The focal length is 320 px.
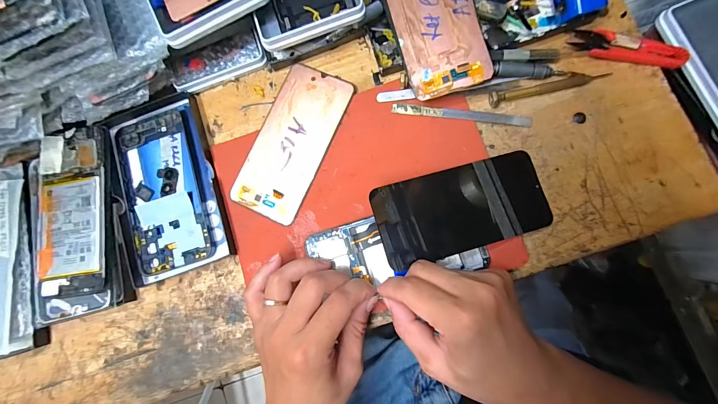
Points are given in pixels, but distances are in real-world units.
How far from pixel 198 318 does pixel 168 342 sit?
0.04 m

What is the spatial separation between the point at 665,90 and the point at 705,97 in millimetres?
32

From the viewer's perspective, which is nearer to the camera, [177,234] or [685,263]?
[177,234]

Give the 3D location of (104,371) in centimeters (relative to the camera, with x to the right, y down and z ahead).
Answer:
(-24.5, 16.3, 31.1)

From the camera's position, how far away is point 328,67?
328 mm

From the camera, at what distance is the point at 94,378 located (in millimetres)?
310

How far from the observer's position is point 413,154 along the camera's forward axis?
11.90 inches

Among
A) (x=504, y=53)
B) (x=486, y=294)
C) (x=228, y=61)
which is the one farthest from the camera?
(x=228, y=61)

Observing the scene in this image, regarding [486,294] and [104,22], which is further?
[104,22]

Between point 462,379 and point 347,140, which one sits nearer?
point 462,379

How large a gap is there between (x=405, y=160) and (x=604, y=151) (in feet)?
0.58

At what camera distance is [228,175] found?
32.0 cm

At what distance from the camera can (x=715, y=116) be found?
279 millimetres

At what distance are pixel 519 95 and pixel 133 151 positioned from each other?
39.0 cm

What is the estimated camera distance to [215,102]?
33.6 cm

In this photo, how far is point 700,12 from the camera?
293 mm

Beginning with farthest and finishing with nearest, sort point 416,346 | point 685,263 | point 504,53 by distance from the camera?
point 685,263
point 504,53
point 416,346

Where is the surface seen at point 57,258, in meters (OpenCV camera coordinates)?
(-0.283, 0.053, 0.302)

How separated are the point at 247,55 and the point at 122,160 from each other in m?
0.17

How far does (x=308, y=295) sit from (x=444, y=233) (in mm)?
826

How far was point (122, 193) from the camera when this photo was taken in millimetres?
322

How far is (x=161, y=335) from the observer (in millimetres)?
311

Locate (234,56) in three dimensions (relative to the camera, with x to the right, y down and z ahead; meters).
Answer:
(-0.125, -0.145, 0.322)
